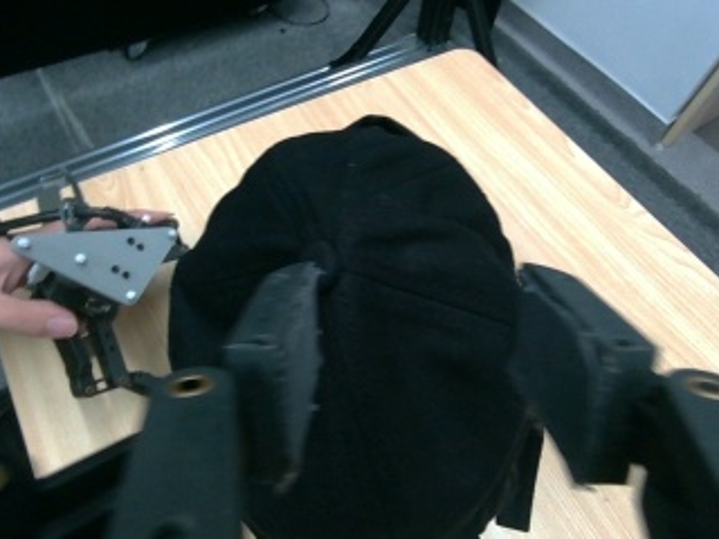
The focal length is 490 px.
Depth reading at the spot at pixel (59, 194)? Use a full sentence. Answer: In this image, the depth of the spot at pixel (59, 194) is roughly 476 mm.
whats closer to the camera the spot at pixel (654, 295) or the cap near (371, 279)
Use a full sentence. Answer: In the depth comparison of the spot at pixel (654, 295) and the cap near (371, 279), the closer one is the cap near (371, 279).
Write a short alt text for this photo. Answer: Black cap on a wooden table beneath gripper jaws
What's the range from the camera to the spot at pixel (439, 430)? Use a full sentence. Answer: The spot at pixel (439, 430) appears at a camera distance of 162 mm.
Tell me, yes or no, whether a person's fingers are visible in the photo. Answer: Yes, at the left.
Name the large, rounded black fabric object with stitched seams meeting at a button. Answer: A cap
